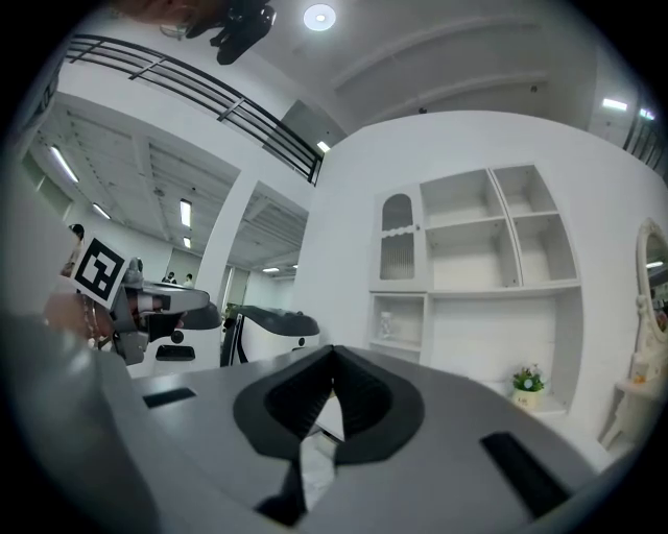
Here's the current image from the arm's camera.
Q: distance camera the spot at pixel (339, 170)
A: 1.87 m
Q: the spot at pixel (289, 341) further than 1.1 m from cam
A: no
Q: Depth to the spot at pixel (319, 238), please.
A: 1.68 m
Q: is the spot at pixel (225, 233) nearer to camera compared to the spot at pixel (299, 173)
A: yes
Q: Does the spot at pixel (371, 198) or the spot at pixel (203, 235) sit farther from the camera?
A: the spot at pixel (203, 235)
